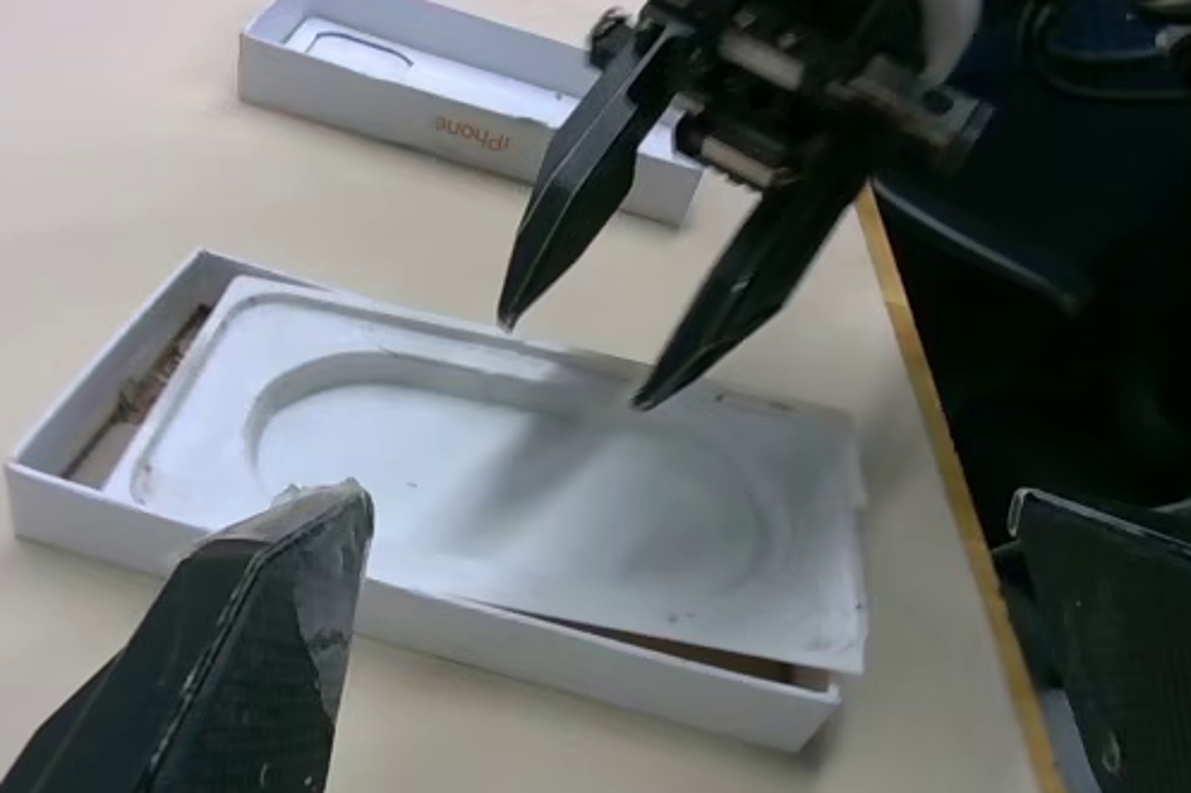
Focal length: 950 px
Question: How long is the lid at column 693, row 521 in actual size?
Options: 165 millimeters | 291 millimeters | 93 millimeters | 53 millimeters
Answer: 165 millimeters

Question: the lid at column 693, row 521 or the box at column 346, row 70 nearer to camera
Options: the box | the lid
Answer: the lid

